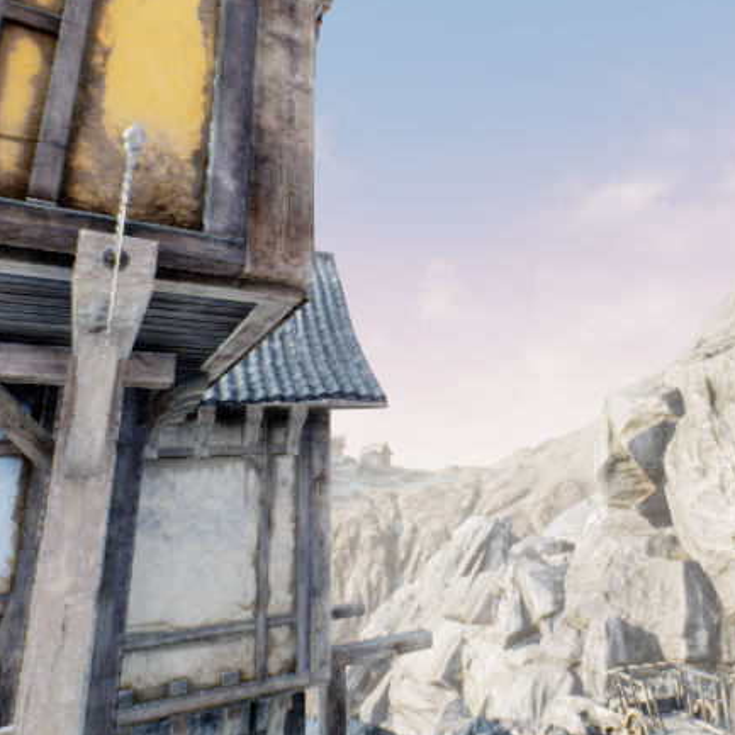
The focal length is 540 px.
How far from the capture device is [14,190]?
89.6 inches

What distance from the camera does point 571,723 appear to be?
14003mm

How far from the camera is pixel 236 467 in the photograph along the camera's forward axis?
662 cm

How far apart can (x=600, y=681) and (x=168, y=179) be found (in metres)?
34.1

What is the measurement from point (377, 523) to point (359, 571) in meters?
9.67

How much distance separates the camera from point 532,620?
116ft

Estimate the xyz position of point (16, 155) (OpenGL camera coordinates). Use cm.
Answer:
(-141, 87, -230)

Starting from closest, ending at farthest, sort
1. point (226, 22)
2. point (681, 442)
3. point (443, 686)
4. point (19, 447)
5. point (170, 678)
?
point (226, 22)
point (19, 447)
point (170, 678)
point (681, 442)
point (443, 686)

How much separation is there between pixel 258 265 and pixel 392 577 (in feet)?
179

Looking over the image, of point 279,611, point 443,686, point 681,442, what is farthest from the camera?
point 443,686

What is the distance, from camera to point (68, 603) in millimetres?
2901

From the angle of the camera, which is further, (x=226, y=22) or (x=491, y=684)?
(x=491, y=684)

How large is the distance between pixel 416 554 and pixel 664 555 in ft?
86.4

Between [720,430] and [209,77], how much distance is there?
34.6 meters

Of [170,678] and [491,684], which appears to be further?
[491,684]

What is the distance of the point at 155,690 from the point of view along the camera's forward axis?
235 inches

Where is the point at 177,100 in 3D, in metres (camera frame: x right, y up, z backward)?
(-0.91, 1.31, -2.63)

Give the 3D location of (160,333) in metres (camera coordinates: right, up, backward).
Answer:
(-1.25, 0.23, -3.52)

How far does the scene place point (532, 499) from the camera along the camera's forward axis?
60356 millimetres

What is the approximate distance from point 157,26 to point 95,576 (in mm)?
2725

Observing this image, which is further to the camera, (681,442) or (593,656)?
(681,442)

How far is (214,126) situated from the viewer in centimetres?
265

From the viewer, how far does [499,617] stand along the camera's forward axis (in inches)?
1436
